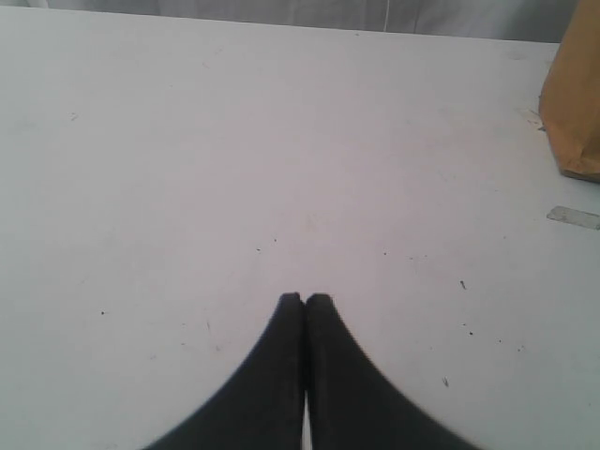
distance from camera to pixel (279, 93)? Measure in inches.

20.6 in

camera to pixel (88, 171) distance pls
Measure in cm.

39.3 cm

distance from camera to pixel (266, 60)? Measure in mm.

591 mm

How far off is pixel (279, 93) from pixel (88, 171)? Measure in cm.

22.6 cm

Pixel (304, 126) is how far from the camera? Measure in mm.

468 mm

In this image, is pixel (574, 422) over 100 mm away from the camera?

yes

